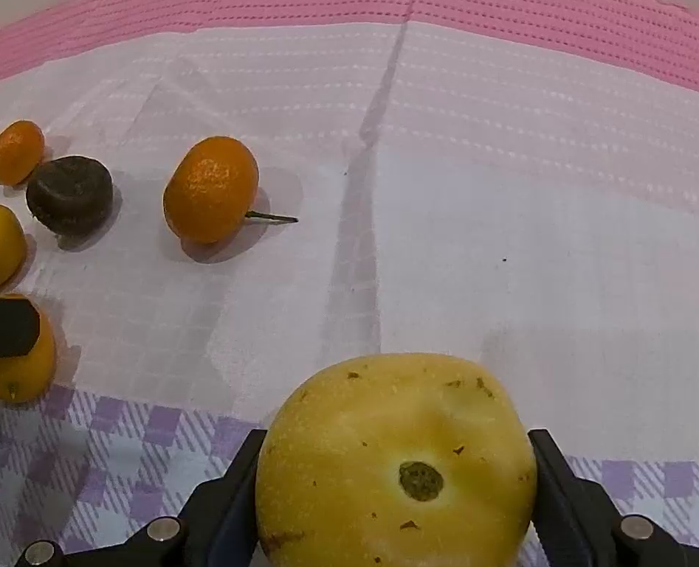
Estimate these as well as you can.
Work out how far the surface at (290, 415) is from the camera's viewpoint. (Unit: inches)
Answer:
3.7 inches
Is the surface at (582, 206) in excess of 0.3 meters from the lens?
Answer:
No
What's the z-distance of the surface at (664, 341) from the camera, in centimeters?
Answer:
13.3 centimeters
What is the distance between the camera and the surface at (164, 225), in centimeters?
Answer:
17.4 centimeters
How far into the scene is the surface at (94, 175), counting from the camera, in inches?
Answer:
6.7 inches
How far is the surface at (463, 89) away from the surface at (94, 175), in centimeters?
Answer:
17.6 centimeters
